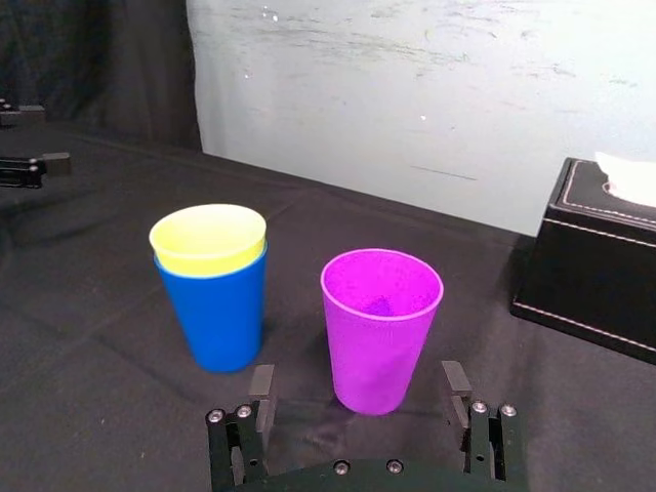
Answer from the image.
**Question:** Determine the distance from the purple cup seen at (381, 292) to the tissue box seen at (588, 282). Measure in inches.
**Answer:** approx. 5.8 inches

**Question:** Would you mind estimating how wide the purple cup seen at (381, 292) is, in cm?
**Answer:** approx. 5.3 centimeters

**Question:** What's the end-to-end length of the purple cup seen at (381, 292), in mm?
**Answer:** approx. 92 millimeters

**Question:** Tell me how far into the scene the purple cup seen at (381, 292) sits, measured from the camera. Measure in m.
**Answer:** approx. 0.249 meters

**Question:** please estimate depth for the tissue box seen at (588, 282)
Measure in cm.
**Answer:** approx. 27.5 centimeters

